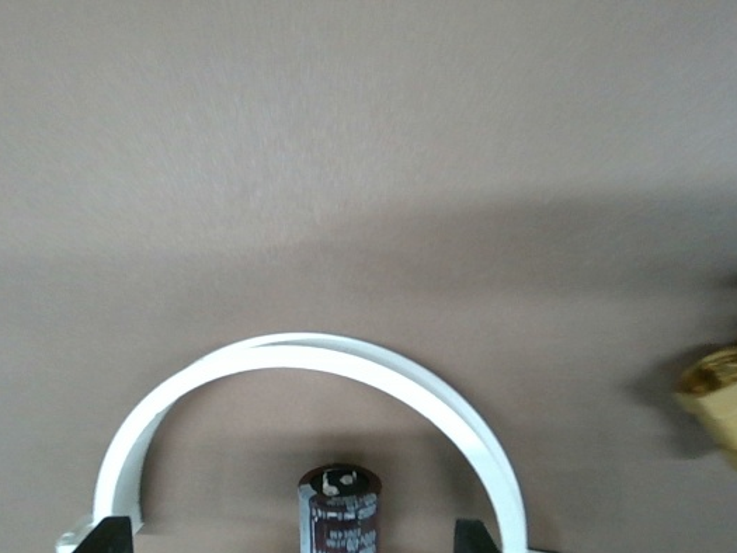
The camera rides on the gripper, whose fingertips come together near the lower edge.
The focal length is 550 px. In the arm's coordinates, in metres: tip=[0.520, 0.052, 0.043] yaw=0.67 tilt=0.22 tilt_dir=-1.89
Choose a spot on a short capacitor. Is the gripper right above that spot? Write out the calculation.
Short capacitor: pixel (337, 494)
Going straight down, the gripper lands at: (310, 508)
Gap right in the picture: about 0.008 m
Gap up in the picture: about 0.004 m
Picture right, in the arm's axes = (cos(yaw), sin(yaw)) = (cos(0.67), sin(0.67)) = (0.784, 0.621)
Picture up, in the arm's axes = (-sin(yaw), cos(yaw)) = (-0.621, 0.784)
Move = gap right * picture right + gap up * picture up = 0.008 * (0.784, 0.621) + 0.004 * (-0.621, 0.784) = (0.004, 0.008) m
New position = tip + move = (0.520, 0.052) + (0.004, 0.008) = (0.524, 0.060) m
Length of the move = sqrt(0.004^2 + 0.008^2) = 0.009 m
Lined up (within 0.02 m)? 0.009 < 0.02, so yes
